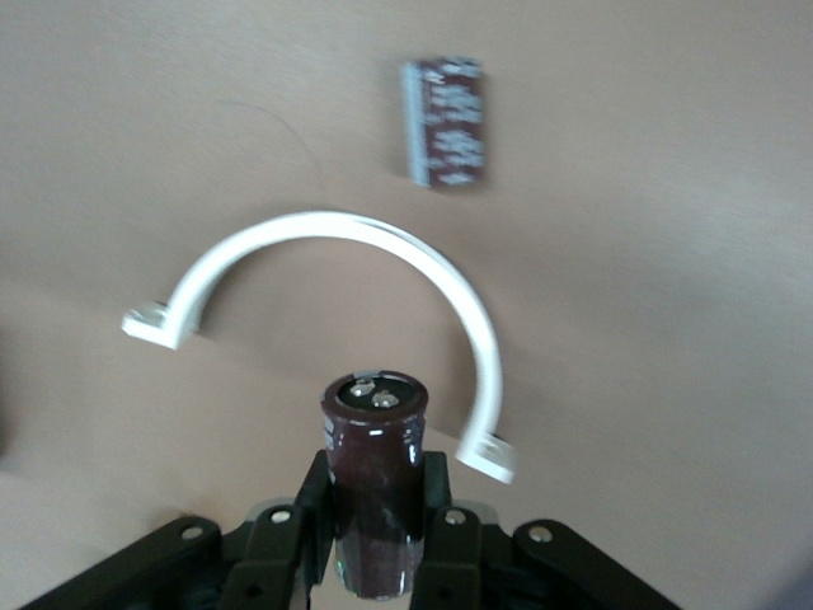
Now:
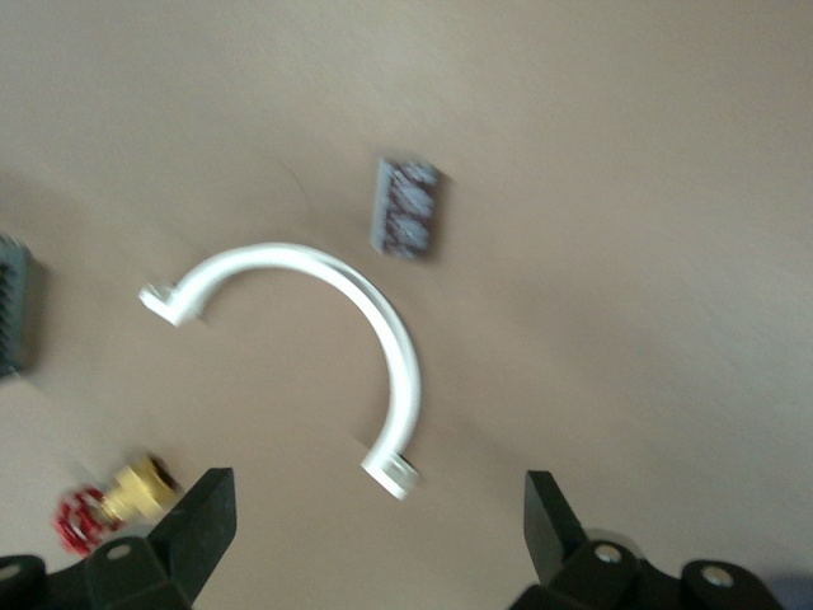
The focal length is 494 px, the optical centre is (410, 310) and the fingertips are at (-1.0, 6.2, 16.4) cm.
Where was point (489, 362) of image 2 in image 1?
[577, 295]
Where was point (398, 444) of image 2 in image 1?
[488, 423]
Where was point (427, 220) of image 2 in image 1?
[477, 126]
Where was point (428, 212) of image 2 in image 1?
[477, 116]
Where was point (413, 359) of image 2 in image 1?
[485, 316]
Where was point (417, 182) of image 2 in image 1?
[458, 79]
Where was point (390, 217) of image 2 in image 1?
[434, 135]
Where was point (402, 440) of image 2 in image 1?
[491, 418]
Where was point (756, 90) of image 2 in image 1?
out of view
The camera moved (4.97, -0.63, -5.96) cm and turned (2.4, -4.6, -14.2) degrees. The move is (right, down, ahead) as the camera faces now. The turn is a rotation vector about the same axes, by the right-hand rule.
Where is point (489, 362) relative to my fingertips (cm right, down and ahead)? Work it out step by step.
In image 1: (577, 295)
Lens distortion: small
Without the rotation = (577, 295) rotated by (-2.4, 4.6, 14.2) degrees = (618, 363)
Disparity in x = 618 - 489 = 129 px
Pixels from centre = 618 - 410 = 208 px
Depth = (focal length * move right - pixels from centre * move ahead) / disparity = (494 * 4.97 - 208 * (-5.96)) / 129 = (2455.18 - (-1239.68)) / 129 = 3694.86 / 129 = 28.6 cm
Right of the camera = (x - centre x) * depth / focal length = (489 - 410) * 28.6 / 494 = 4.6 cm
Down from the camera = (y - centre y) * depth / focal length = (362 - 310) * 28.6 / 494 = 3.0 cm
From the fingertips = (right, down, depth) - fingertips = (4.6, 3.0, 28.6) - (-1.0, 6.2, 16.4) = (5.6, -3.2, 12.2) cm
Between the fingers? no
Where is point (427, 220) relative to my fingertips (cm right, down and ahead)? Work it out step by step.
In image 1: (477, 126)
Lens distortion: small
Without the rotation = (477, 126) rotated by (-2.4, 4.6, 14.2) degrees = (557, 173)
Disparity in x = 557 - 427 = 130 px
Pixels from centre = 557 - 410 = 147 px
Depth = (focal length * move right - pixels from centre * move ahead) / disparity = (494 * 4.97 - 147 * (-5.96)) / 130 = (2455.18 - (-876.12)) / 130 = 3331.3 / 130 = 25.6 cm
Right of the camera = (x - centre x) * depth / focal length = (427 - 410) * 25.6 / 494 = 0.9 cm
Down from the camera = (y - centre y) * depth / focal length = (220 - 310) * 25.6 / 494 = -4.7 cm
From the fingertips = (right, down, depth) - fingertips = (0.9, -4.7, 25.6) - (-1.0, 6.2, 16.4) = (1.9, -10.9, 9.2) cm
Between the fingers? no
